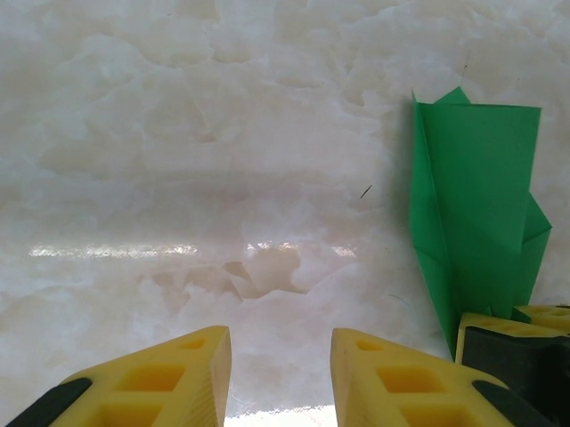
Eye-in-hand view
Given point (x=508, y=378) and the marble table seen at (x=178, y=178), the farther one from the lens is the marble table seen at (x=178, y=178).
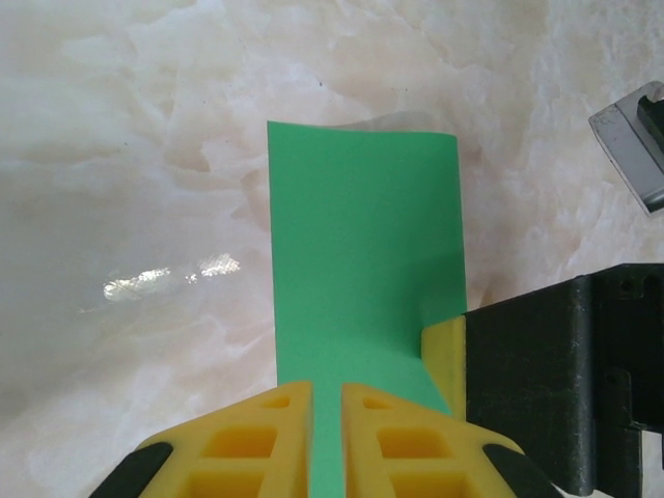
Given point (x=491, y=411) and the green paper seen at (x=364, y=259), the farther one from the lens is the green paper seen at (x=364, y=259).
